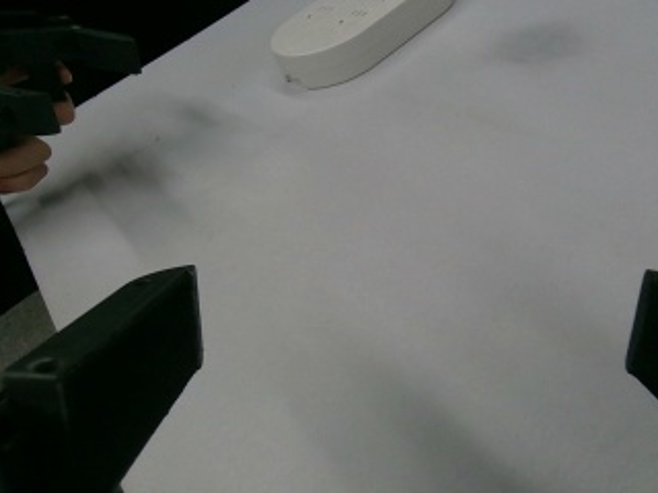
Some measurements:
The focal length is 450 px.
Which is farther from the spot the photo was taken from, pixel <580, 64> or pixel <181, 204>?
pixel <181, 204>
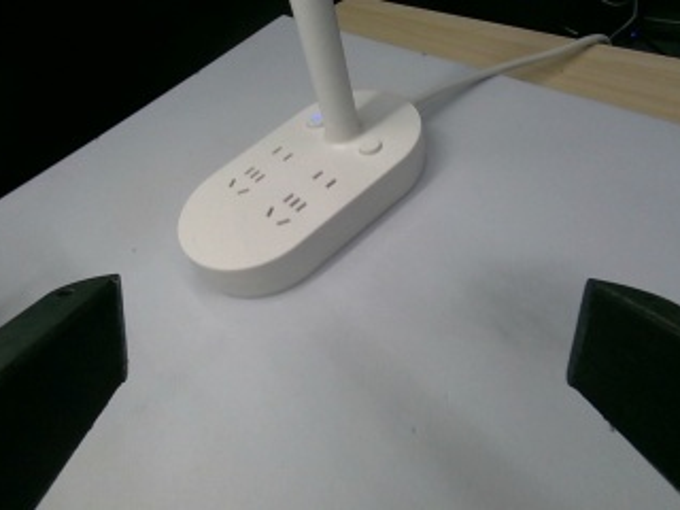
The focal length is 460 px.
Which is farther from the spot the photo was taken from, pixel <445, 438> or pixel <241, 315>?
pixel <241, 315>
